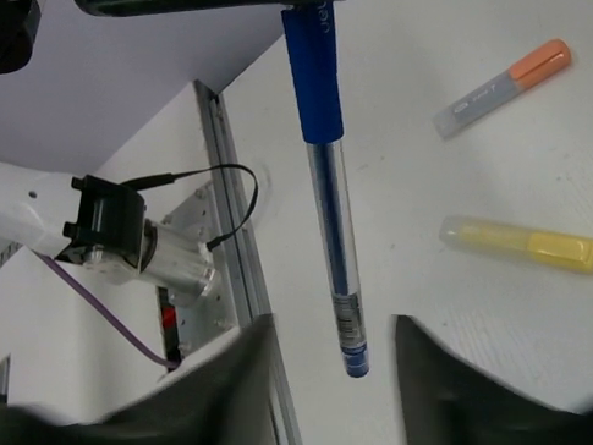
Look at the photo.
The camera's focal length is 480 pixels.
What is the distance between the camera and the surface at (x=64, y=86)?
The camera is 69.3 centimetres from the surface at (x=64, y=86).

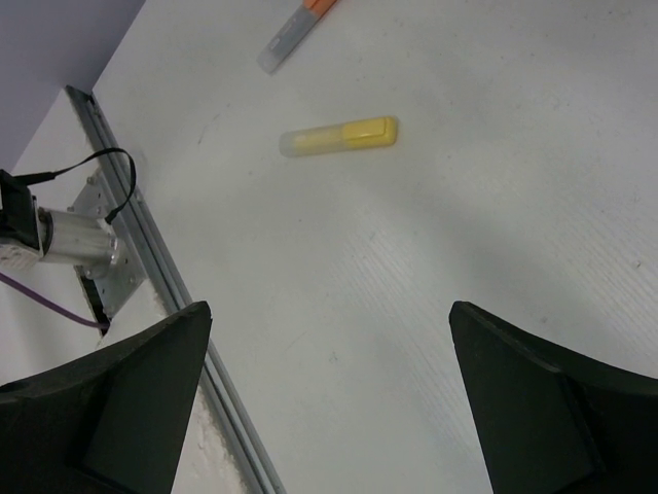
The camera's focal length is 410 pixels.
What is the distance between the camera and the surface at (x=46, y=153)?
The camera is 65.3 centimetres from the surface at (x=46, y=153).

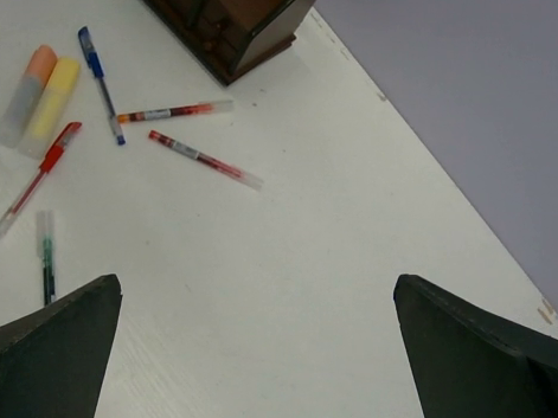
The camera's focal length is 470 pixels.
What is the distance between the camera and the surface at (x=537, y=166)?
The camera is 61.3 centimetres from the surface at (x=537, y=166).

